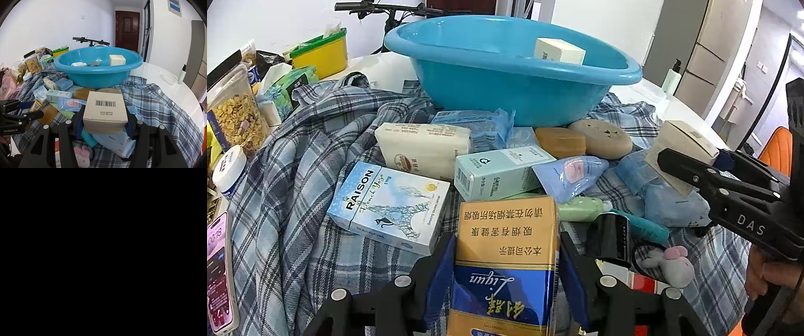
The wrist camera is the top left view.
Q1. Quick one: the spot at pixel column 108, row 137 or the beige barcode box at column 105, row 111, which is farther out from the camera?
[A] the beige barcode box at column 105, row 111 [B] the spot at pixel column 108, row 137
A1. [B]

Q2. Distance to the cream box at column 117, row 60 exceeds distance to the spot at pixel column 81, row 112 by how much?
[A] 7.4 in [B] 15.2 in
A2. [A]

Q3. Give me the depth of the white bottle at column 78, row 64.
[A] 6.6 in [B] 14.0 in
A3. [B]

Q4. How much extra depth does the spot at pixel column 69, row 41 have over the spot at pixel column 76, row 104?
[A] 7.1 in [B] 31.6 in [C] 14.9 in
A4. [B]

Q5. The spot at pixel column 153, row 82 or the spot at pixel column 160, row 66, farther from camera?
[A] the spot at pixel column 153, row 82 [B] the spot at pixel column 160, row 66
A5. [B]

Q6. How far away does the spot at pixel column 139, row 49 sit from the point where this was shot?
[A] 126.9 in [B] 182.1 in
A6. [A]

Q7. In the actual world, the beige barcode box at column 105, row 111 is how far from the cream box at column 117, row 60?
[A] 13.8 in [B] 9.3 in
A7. [B]

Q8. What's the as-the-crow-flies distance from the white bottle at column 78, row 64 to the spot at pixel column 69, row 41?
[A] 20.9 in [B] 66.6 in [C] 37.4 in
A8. [C]

